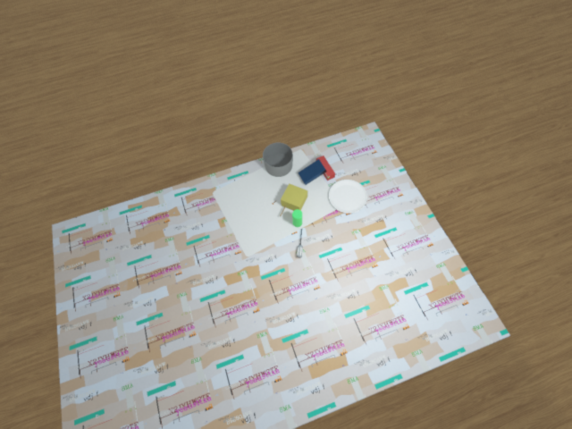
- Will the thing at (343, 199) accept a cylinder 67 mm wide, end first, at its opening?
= yes
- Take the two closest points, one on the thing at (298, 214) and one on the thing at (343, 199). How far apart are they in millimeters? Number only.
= 123
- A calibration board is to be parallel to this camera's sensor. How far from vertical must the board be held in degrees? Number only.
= 64
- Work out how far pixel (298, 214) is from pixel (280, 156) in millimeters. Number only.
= 307
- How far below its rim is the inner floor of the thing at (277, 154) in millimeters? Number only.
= 64
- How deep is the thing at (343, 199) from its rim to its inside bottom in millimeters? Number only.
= 12
